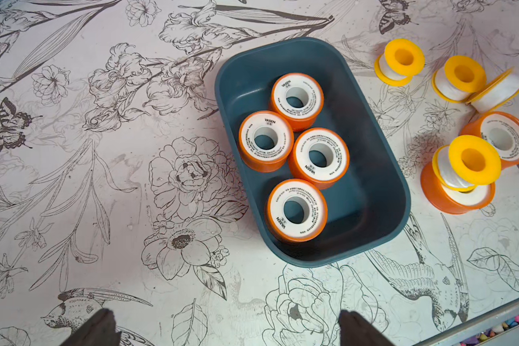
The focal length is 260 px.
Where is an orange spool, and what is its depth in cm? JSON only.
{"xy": [440, 196], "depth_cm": 31.4}
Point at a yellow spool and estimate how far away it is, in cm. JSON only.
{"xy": [402, 63], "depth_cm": 37.7}
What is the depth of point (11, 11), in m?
0.418
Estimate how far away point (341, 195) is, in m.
0.328
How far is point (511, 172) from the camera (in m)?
0.342
